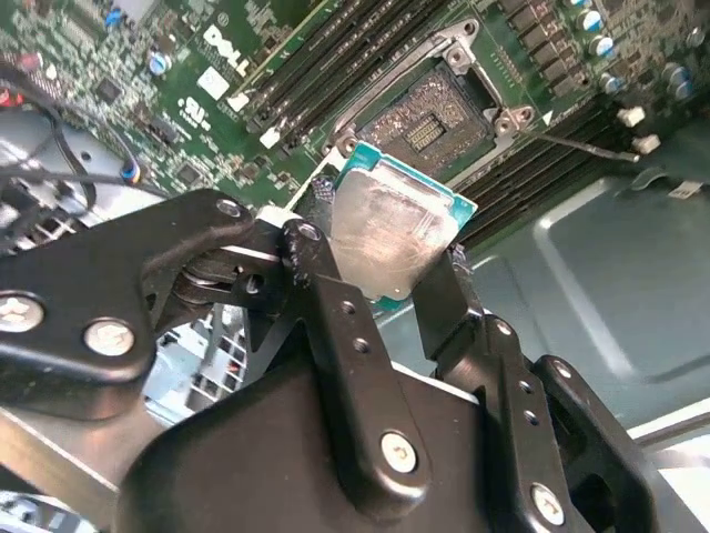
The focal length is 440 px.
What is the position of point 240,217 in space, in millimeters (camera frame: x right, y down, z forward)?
(-27, -11, 105)

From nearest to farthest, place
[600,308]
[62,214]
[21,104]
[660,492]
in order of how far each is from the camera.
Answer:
[660,492], [600,308], [21,104], [62,214]

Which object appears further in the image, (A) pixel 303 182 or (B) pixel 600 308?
(A) pixel 303 182

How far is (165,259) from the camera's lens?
8.1 centimetres

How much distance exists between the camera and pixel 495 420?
8.4 cm

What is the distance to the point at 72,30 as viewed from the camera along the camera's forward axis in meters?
0.22

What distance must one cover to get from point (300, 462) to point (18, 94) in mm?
265

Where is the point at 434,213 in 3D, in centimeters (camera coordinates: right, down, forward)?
(2.6, -1.6, 14.0)

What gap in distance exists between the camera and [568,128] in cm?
24.1

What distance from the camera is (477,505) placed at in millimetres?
69

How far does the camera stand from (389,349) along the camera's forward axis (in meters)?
0.30

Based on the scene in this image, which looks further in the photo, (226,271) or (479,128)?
(479,128)

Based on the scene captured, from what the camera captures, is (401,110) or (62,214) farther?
(62,214)

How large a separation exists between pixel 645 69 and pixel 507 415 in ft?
0.74

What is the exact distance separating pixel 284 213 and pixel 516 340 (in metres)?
0.07

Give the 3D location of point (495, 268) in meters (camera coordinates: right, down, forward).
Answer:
(0.090, 0.002, 0.277)

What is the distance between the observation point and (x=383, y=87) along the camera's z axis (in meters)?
0.23

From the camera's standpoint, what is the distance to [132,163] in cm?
24.1

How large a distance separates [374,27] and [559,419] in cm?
19.0

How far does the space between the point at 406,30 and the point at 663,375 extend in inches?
7.46

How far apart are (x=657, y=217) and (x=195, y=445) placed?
0.25 metres

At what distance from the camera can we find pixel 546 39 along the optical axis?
214 mm

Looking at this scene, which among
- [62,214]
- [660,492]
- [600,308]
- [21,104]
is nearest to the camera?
[660,492]
